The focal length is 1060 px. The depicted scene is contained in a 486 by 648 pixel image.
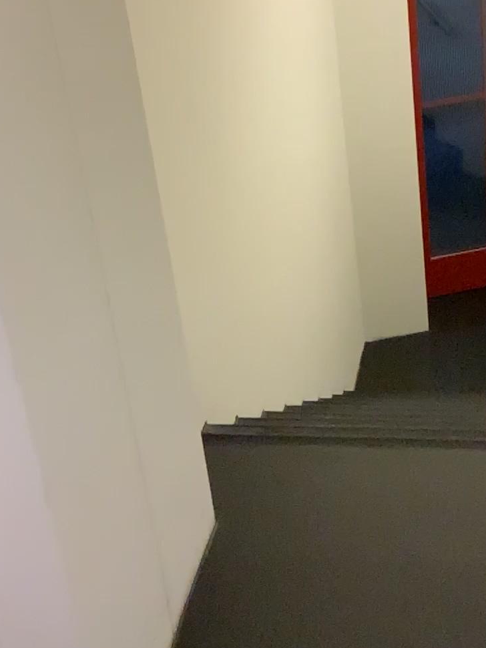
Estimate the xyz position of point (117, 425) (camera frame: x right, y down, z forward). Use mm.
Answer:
(-185, 149, 1614)

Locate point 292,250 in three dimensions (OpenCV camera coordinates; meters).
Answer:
(0.18, -0.27, 3.82)

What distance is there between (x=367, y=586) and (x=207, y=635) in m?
0.29

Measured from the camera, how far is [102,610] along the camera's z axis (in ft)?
5.03

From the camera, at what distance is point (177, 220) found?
8.02 ft

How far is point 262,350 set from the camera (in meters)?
3.19

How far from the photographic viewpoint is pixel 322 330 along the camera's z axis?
13.8 feet

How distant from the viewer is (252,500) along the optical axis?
2.15m

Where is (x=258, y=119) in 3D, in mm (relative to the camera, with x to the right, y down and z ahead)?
(45, -631, 3250)

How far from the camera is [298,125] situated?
12.9 feet

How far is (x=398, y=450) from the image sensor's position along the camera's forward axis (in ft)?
7.35

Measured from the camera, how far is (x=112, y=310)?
1.60 m

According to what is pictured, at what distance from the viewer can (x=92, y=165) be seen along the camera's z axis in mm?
1495
